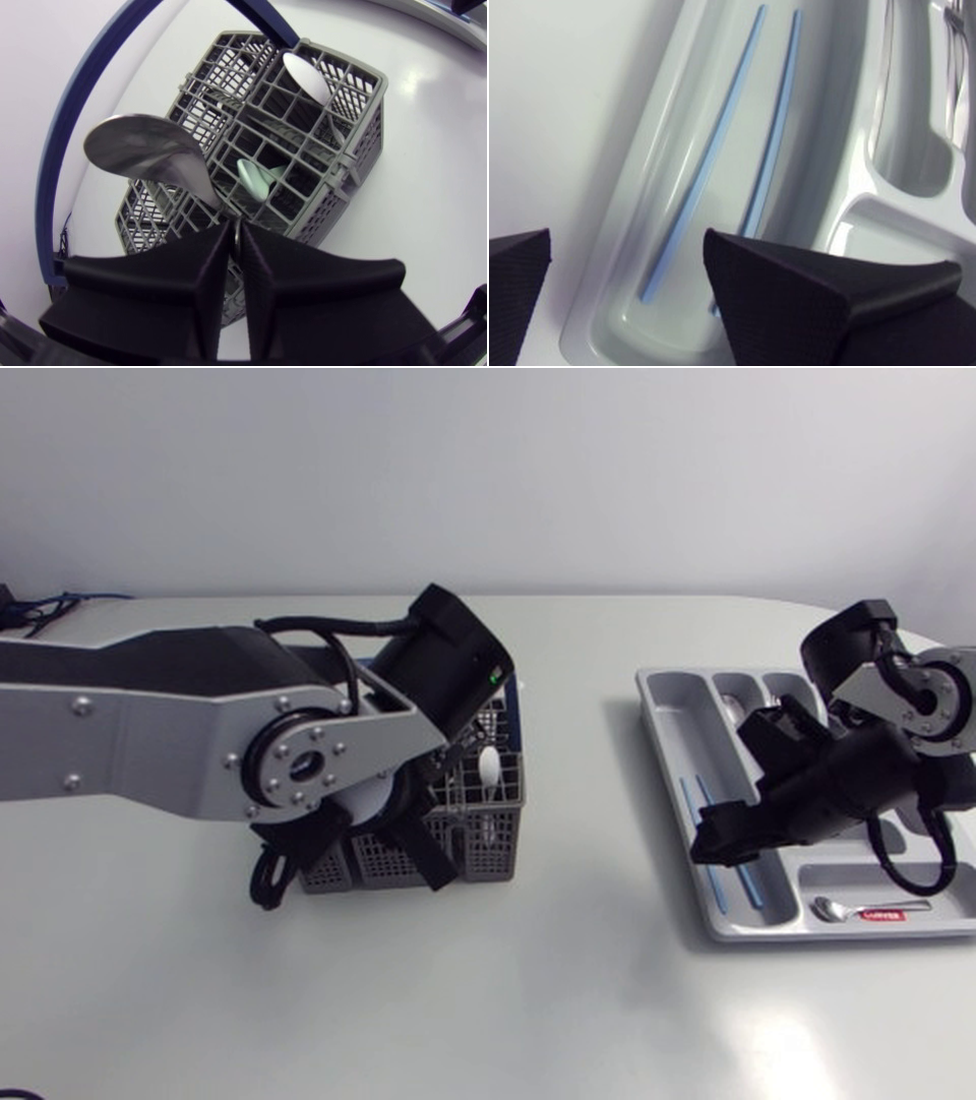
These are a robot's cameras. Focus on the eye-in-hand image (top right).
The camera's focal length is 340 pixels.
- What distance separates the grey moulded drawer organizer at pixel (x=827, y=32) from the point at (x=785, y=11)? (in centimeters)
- ~2.8 centimeters
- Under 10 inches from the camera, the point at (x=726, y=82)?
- yes
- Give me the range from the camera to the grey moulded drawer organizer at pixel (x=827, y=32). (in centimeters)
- ~18.7 centimeters
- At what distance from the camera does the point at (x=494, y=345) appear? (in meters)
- ~0.059 meters
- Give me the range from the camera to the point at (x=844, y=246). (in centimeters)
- ~17.0 centimeters
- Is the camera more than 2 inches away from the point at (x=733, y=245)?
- yes
